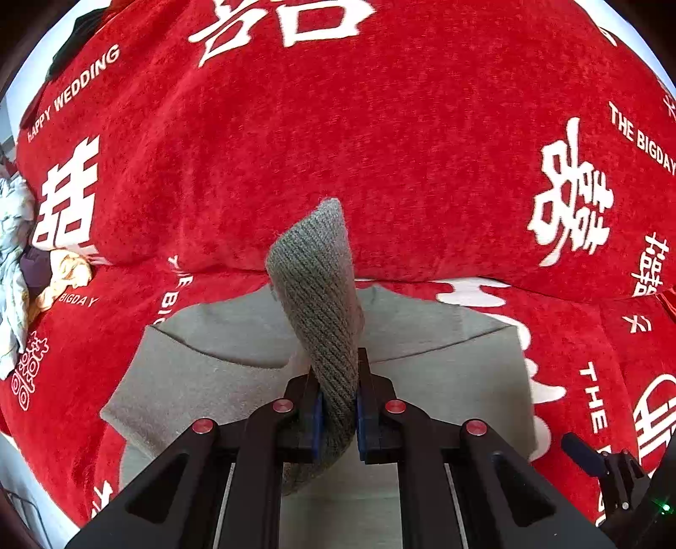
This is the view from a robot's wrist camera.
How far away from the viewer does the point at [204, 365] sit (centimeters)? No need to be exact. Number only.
25

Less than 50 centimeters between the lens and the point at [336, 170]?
Yes

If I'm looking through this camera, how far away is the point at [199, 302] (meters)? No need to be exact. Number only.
0.34

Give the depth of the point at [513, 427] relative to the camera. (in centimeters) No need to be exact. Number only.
18

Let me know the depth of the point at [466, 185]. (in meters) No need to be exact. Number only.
0.23

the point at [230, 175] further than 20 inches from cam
No

